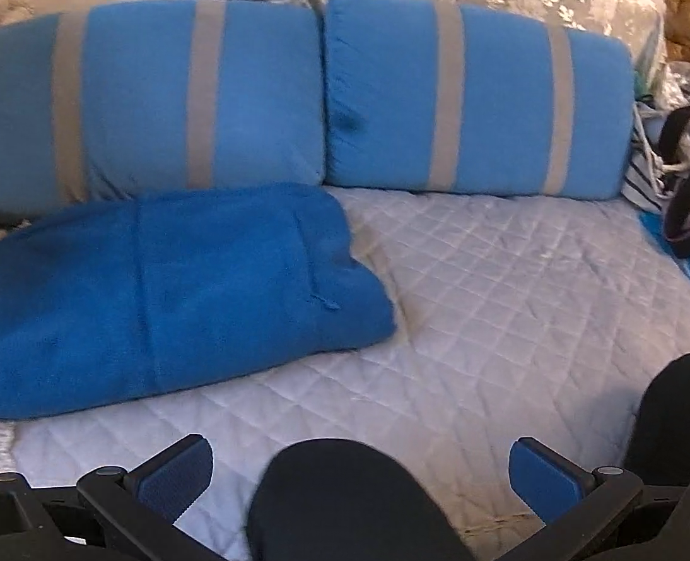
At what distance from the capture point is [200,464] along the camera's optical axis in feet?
0.423

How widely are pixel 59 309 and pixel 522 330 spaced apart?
52.5 centimetres

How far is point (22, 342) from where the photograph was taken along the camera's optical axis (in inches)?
14.31

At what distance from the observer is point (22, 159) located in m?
0.554

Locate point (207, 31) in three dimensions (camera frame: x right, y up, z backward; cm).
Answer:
(-20.7, 37.9, -61.2)

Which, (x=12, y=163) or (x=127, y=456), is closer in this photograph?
(x=127, y=456)

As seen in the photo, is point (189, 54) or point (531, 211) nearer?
point (189, 54)

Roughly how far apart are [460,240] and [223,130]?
0.393 metres

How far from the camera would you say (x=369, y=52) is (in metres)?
0.687

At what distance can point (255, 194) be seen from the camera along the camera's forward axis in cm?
62.7

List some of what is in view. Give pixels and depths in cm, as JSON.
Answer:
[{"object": "folded blue fleece garment", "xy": [151, 298], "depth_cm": 43.1}, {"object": "quilted grey bed cover", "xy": [517, 305], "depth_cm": 58.5}]

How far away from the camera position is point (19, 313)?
39.8cm

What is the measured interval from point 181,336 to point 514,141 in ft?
2.103

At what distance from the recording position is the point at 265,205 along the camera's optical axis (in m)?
0.594

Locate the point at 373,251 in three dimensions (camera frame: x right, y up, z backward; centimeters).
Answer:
(3.9, 4.1, -65.5)

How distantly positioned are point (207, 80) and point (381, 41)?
278 millimetres

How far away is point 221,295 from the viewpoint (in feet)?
1.464

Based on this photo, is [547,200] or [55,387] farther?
[547,200]
